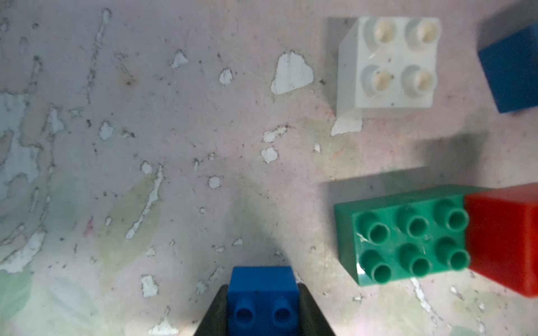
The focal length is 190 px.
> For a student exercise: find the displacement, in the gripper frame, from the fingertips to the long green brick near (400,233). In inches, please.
right by 2.3 in; up by 1.3 in; forward by 0.0 in
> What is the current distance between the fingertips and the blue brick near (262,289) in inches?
0.7 in
